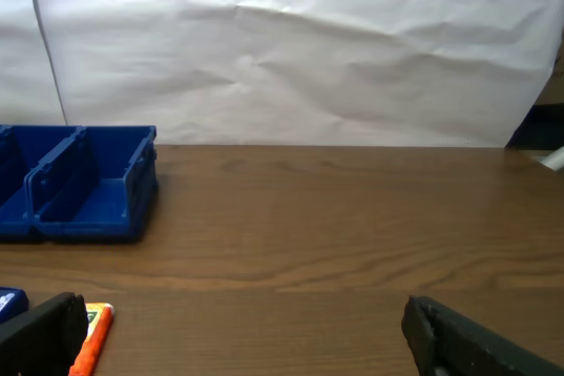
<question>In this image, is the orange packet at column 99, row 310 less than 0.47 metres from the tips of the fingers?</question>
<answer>Yes</answer>
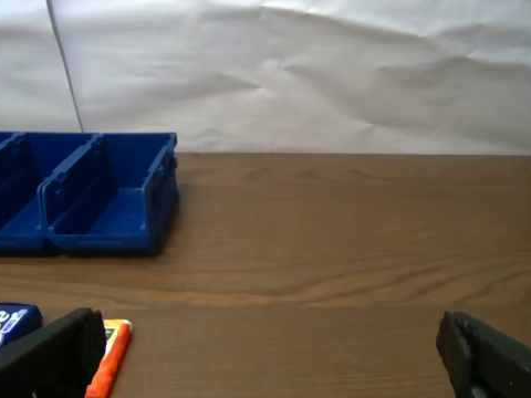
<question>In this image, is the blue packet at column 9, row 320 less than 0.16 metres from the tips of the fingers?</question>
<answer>No</answer>
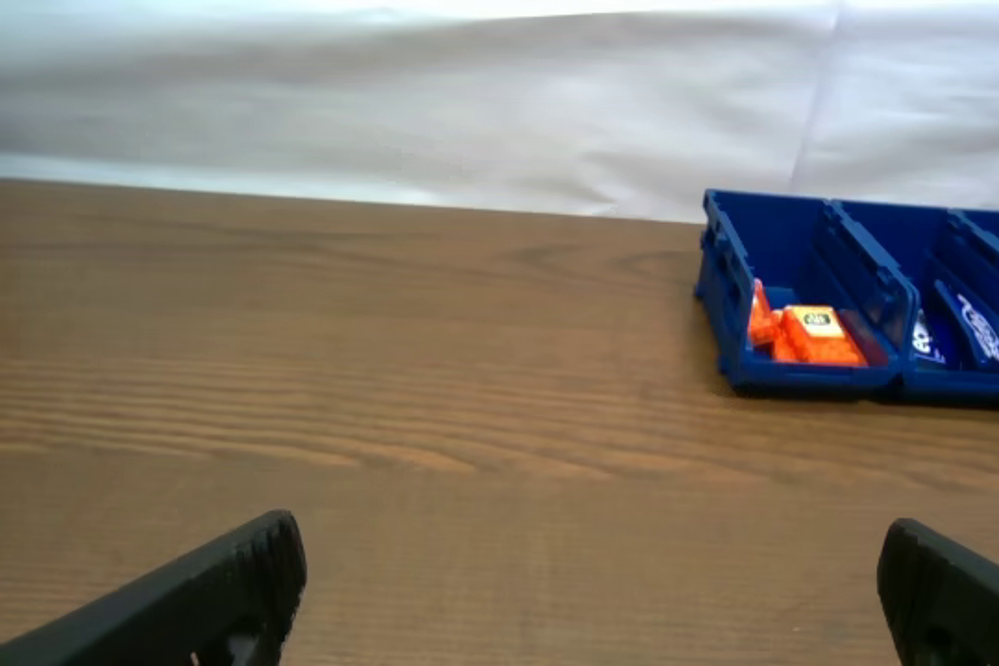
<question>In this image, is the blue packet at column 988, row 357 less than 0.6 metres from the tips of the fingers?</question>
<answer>Yes</answer>
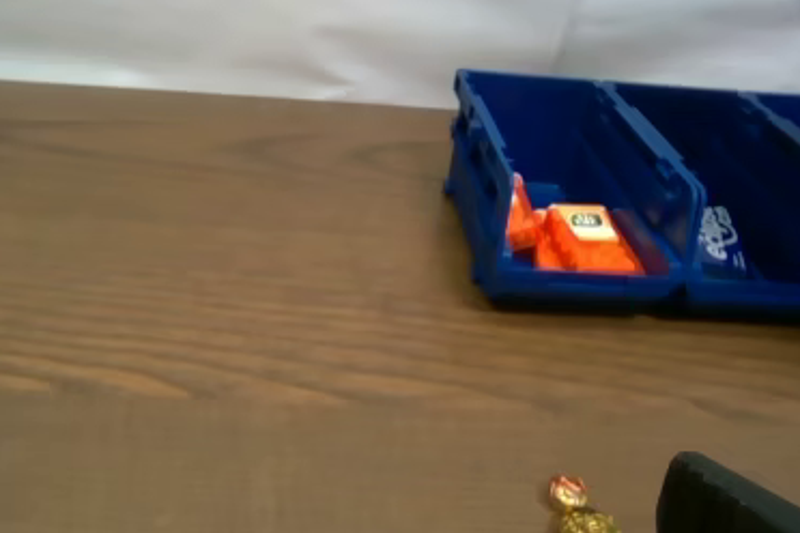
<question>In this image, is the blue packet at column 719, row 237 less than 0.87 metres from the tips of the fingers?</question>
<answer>Yes</answer>
